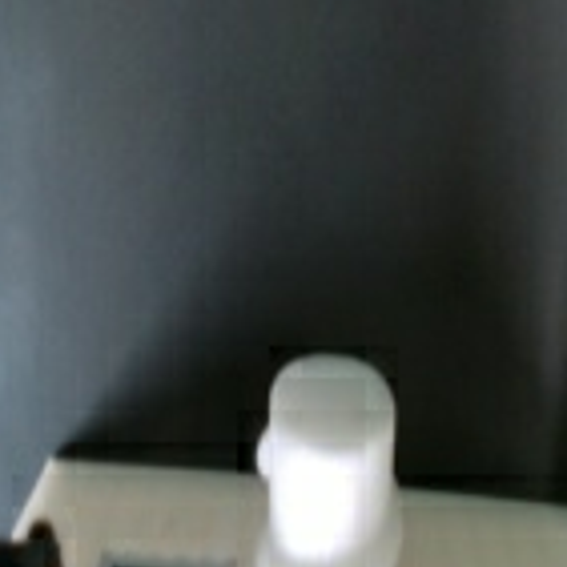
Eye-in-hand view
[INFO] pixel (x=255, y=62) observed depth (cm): 12
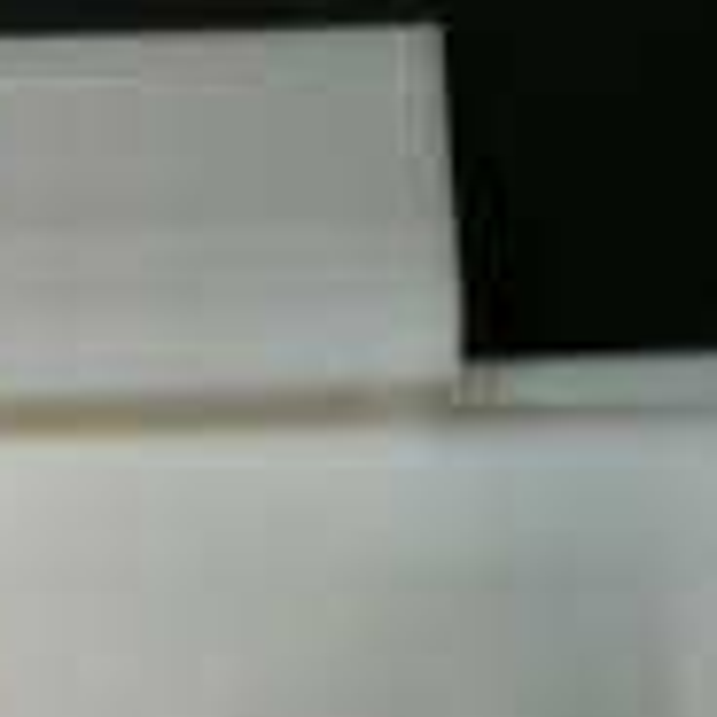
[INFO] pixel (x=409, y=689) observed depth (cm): 11
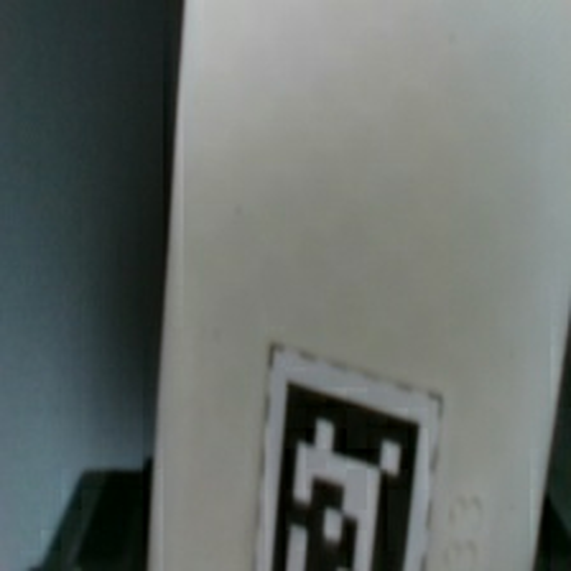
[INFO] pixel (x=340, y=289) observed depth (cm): 6
